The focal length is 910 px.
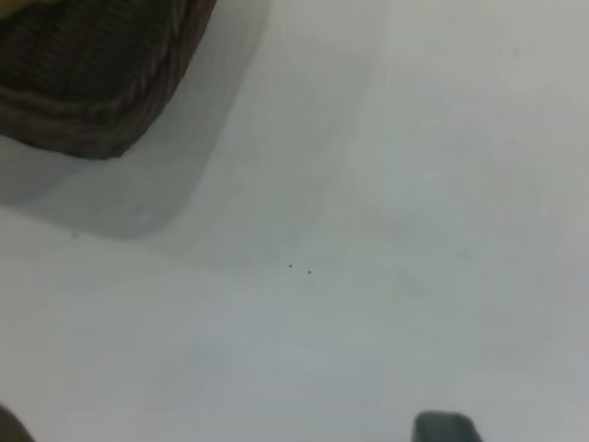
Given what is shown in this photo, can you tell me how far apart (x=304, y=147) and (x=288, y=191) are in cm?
2.7

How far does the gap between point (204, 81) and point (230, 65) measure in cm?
1.7

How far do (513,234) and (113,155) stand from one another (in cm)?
20.3

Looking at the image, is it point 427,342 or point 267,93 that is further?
point 267,93

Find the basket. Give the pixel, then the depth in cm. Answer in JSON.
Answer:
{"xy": [105, 50], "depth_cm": 47.6}

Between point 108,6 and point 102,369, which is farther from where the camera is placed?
point 108,6

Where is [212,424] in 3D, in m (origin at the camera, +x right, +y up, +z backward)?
(-0.037, -0.093, -0.411)

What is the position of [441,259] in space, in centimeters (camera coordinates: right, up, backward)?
(7.3, -1.9, -45.3)

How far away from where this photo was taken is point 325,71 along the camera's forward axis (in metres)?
0.495

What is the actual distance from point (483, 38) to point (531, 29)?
28 mm

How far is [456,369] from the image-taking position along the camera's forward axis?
43.0 centimetres

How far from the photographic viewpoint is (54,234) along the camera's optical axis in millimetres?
445

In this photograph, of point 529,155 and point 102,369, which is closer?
point 102,369

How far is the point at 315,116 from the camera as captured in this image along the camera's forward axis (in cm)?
48.3

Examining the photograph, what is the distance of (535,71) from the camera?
50.4 cm

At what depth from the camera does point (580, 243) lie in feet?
1.516

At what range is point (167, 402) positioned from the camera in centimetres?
41.4

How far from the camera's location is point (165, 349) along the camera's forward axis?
42.4 centimetres
